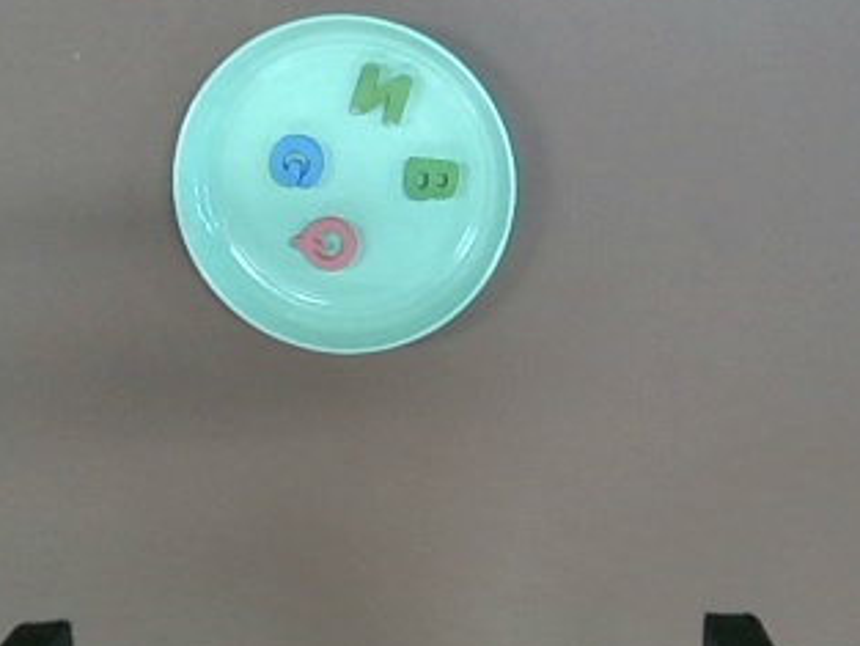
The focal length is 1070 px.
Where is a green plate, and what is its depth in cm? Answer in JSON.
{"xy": [347, 160], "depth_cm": 63.5}
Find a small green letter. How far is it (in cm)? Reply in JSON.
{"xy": [372, 92], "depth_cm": 62.6}
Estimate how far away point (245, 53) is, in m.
0.603
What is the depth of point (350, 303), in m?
0.649
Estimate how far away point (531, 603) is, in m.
0.697
